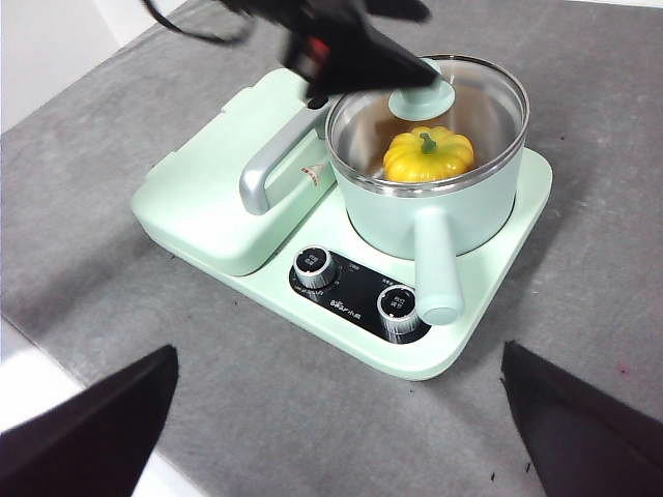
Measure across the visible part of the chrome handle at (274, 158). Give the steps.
Real size ≈ 11.3 cm
Endpoints: (244, 208), (307, 106)
Apparent size = √((307 - 244)² + (208 - 106)²) = 120 px
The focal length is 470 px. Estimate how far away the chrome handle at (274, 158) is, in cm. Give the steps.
Depth = focal length × real size / apparent size = 470 × 11.3 / 120 = 44.3 cm
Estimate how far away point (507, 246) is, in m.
0.387
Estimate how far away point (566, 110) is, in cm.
54.5
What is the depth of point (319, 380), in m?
0.406
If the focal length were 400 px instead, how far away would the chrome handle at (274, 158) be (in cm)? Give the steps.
Depth = focal length × real size / apparent size = 400 × 11.3 / 120 = 37.7 cm
